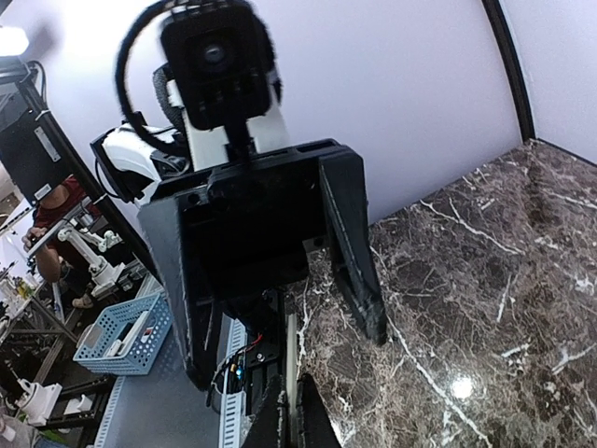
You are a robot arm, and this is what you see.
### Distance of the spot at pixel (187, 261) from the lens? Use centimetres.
I'd say 12.2 cm.

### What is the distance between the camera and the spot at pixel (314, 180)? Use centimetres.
The depth is 14.9 cm.

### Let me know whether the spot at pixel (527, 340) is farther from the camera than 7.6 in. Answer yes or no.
Yes

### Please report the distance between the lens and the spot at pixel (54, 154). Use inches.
Approximately 27.0 in.

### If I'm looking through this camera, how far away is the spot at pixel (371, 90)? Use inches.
Around 24.1 in.

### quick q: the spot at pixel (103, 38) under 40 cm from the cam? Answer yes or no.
No

